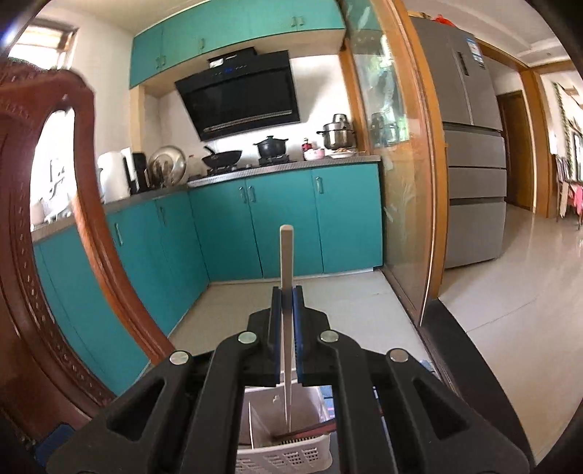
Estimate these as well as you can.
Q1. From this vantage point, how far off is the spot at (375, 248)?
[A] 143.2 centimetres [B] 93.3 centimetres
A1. A

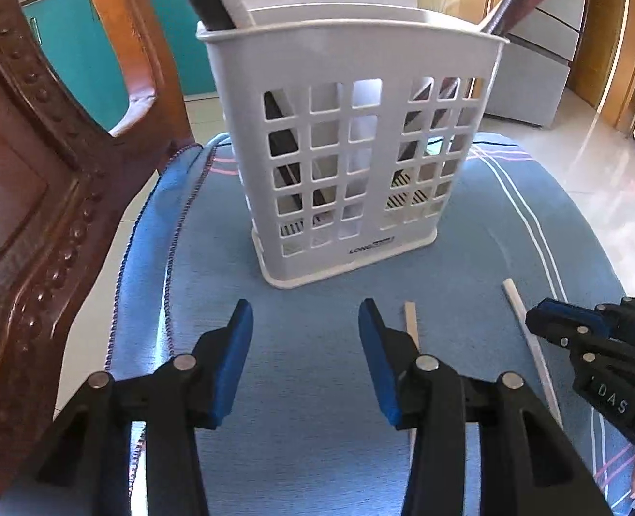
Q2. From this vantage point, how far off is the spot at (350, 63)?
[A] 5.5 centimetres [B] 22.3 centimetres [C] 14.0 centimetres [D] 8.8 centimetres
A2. D

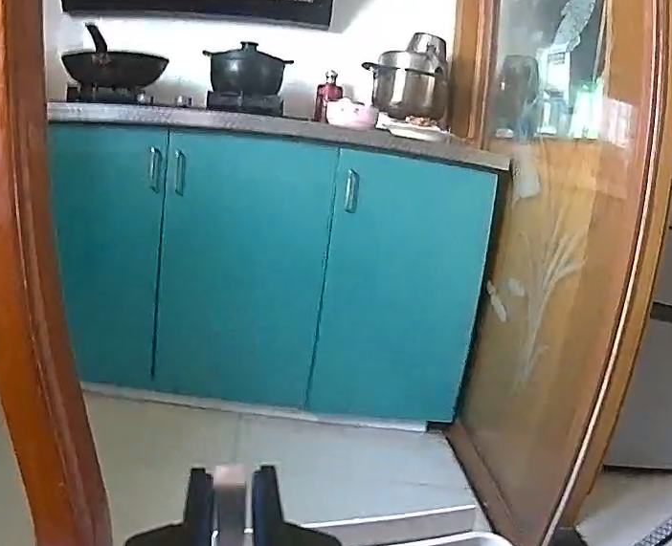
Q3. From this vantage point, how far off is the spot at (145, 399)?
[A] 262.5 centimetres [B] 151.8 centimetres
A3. B

